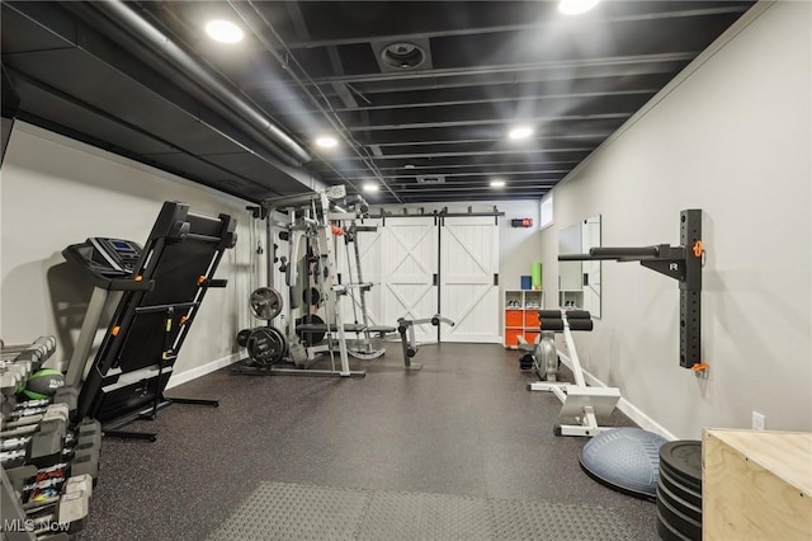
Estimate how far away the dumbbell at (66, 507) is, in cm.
165.3
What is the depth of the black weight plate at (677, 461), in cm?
183.1
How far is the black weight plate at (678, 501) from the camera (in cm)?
169.6
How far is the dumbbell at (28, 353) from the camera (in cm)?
220.5
